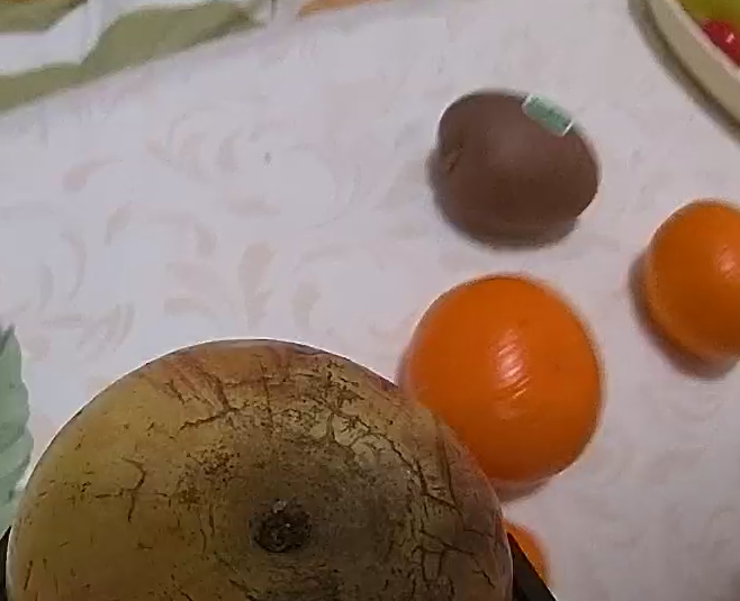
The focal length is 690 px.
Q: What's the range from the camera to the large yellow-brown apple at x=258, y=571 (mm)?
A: 70
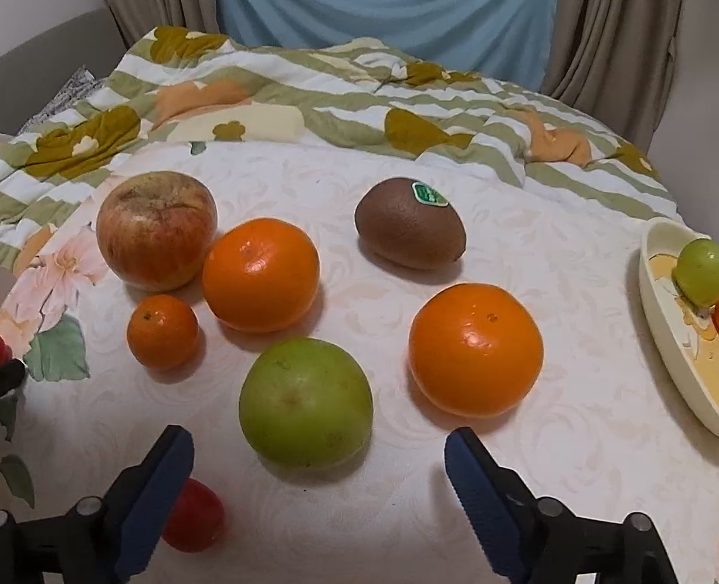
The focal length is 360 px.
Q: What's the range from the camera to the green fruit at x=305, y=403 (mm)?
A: 112
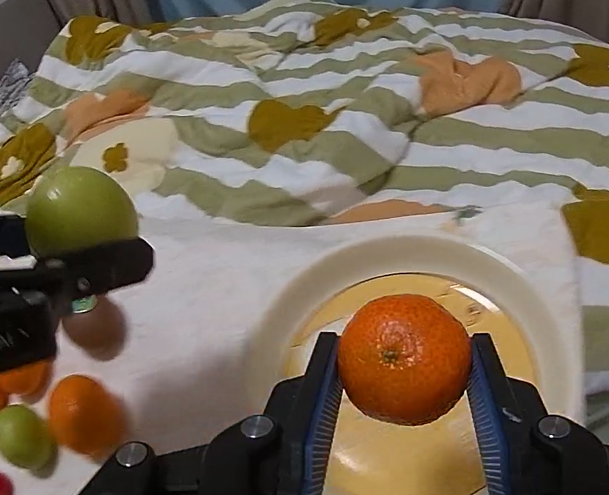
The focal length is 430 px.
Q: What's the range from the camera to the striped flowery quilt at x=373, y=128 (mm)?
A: 647
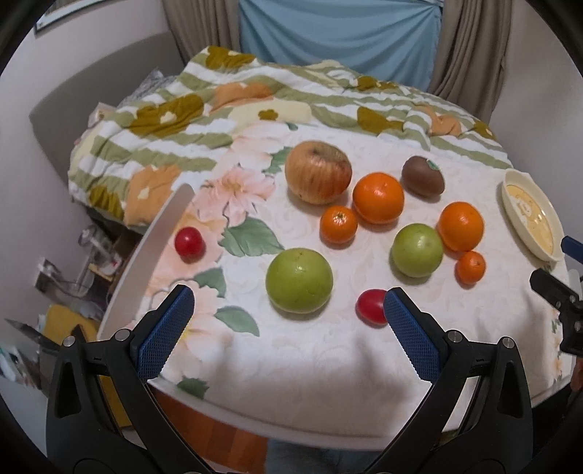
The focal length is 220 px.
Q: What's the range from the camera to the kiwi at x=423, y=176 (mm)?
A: 235
